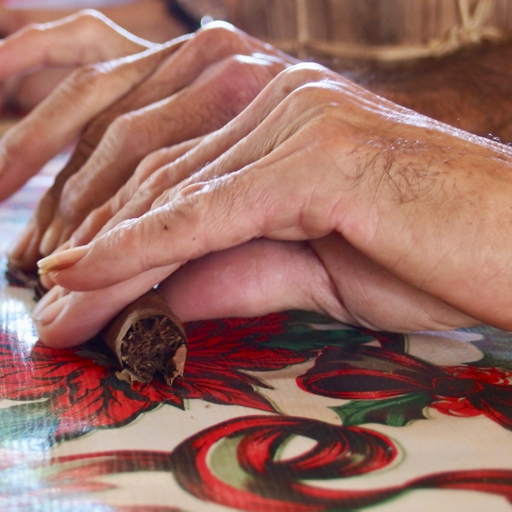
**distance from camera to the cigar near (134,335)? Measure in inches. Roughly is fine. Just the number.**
12

